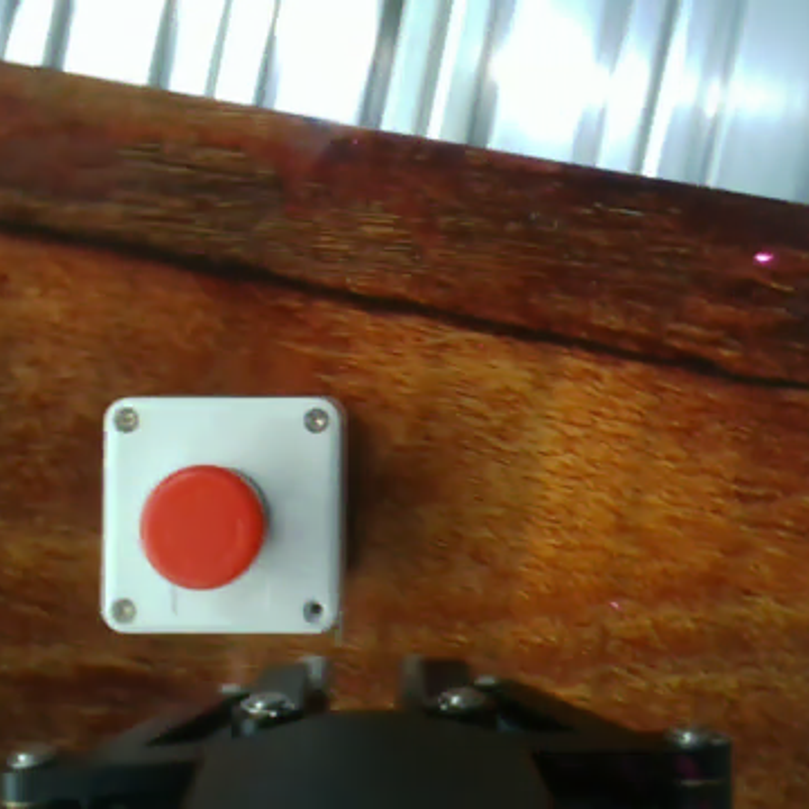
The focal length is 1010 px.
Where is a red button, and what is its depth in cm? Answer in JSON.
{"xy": [203, 517], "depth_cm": 27.9}
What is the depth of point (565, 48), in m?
0.370
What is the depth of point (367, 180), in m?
0.371
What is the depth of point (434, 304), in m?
0.370
